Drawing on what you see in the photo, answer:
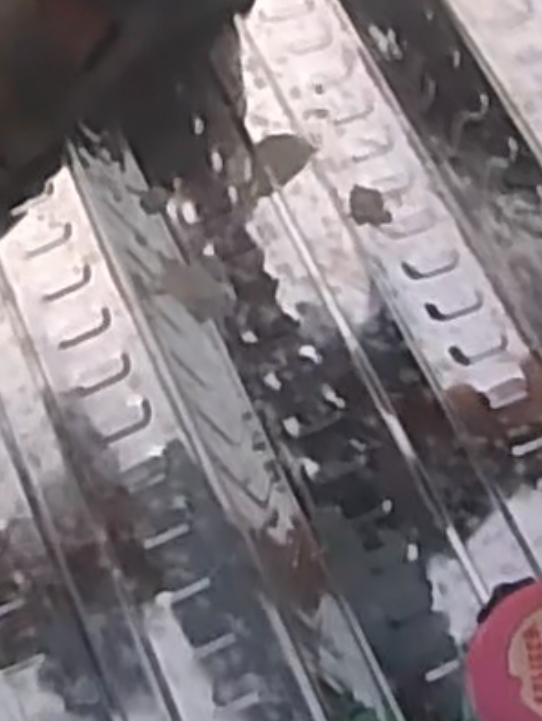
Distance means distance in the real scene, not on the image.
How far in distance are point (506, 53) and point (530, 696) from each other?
0.323m

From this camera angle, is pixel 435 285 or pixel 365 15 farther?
pixel 365 15

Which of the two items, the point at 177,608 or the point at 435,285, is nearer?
the point at 177,608

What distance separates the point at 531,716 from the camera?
0.487m

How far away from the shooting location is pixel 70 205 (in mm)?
607

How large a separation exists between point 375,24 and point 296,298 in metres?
0.174

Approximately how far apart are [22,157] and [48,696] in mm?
259

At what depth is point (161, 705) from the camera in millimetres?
495

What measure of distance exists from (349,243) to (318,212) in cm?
2.5

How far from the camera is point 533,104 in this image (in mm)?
612

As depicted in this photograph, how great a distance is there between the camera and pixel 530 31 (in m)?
0.639

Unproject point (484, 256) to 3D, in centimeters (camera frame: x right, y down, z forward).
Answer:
(11.0, -5.3, 62.9)

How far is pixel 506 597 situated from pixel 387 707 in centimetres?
7.2

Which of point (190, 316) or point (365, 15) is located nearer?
point (190, 316)

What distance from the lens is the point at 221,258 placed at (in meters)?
0.646

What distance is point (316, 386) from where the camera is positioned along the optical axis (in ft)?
1.981

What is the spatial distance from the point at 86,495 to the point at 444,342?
0.624 ft

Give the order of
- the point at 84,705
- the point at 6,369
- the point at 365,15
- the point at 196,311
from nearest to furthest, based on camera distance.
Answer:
1. the point at 84,705
2. the point at 6,369
3. the point at 196,311
4. the point at 365,15

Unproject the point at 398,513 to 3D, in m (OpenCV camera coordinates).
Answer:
(0.060, 0.072, 0.572)

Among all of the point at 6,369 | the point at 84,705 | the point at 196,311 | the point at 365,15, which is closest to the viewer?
the point at 84,705

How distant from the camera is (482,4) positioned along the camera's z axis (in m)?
0.644

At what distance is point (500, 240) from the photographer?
627mm

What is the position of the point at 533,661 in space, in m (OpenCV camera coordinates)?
(0.108, 0.124, 0.494)
